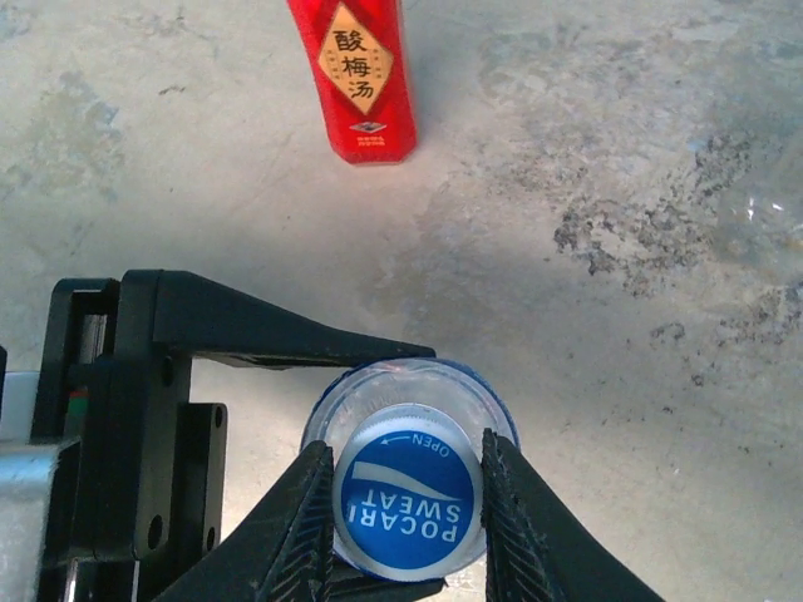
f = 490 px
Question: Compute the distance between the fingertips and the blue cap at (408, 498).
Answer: Around 7 millimeters

